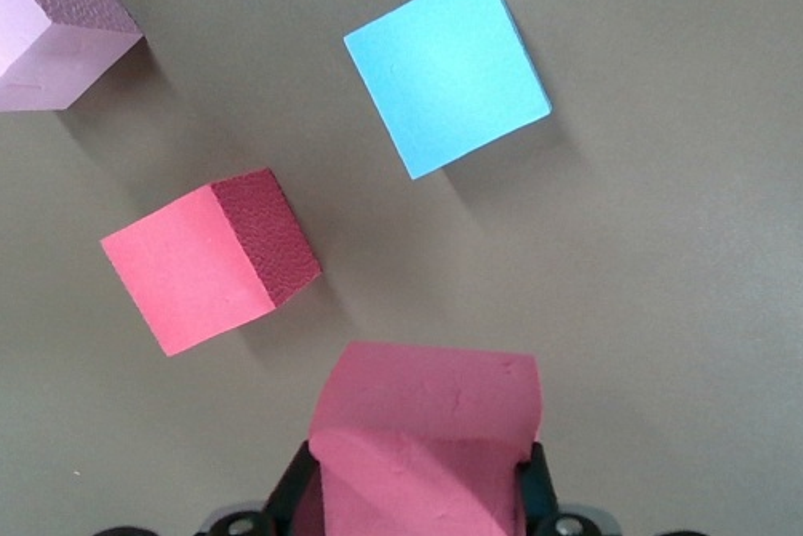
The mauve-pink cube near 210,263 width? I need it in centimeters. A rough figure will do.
8 cm
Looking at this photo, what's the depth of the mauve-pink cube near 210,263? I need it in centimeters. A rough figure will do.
26 cm
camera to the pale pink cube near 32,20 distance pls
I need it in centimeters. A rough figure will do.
25 cm
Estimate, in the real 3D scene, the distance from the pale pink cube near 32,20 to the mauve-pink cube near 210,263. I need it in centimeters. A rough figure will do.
12 cm
